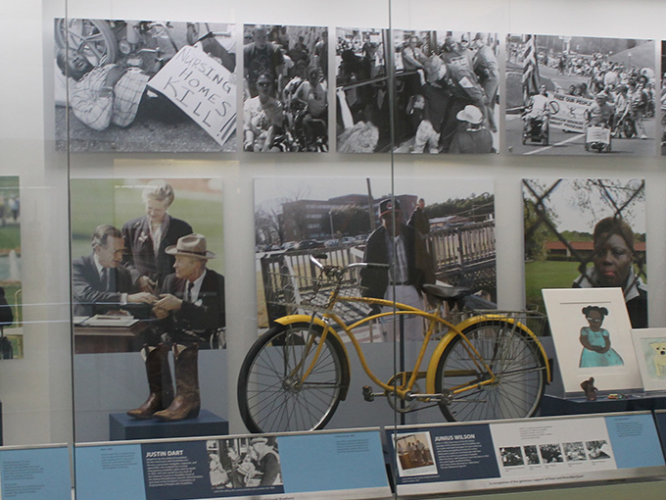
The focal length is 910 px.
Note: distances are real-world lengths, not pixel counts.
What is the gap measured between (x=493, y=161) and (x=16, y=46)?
213 cm

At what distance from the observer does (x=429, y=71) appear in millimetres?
4030

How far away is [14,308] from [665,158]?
2.95m

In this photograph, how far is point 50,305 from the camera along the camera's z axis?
3.40 meters

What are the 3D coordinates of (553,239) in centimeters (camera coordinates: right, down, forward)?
(103, -5, 436)

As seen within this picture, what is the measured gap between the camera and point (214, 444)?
3561 mm

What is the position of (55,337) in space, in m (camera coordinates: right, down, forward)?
(-1.06, 0.33, 3.41)

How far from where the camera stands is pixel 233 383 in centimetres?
380

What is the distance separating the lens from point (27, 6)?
3.42 meters

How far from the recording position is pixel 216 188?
3.76 meters

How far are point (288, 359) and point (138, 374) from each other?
0.68 meters

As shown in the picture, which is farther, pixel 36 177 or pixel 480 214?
pixel 480 214

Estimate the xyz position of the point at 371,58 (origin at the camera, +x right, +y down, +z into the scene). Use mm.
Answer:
(160, -806, 3906)

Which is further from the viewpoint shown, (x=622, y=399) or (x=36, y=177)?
(x=622, y=399)

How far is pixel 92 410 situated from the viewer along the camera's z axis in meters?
3.47

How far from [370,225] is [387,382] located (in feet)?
2.28

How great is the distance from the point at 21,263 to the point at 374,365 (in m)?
1.58

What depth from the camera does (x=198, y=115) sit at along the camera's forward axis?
146 inches

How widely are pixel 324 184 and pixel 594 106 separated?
4.47 feet

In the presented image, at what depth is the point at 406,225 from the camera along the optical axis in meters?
4.04
